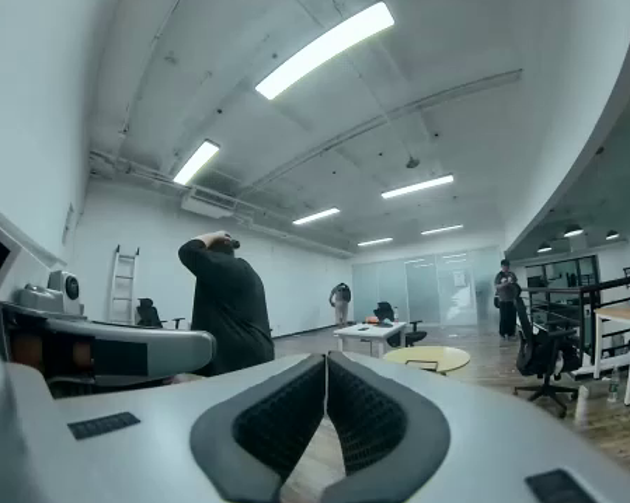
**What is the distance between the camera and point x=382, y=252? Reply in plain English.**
7.45 m, roughly.

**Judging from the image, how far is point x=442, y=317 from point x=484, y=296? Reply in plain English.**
That's roughly 1.44 m.

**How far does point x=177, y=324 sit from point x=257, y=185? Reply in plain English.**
Somewhere around 2.99 m.

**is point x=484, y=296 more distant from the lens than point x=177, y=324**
yes

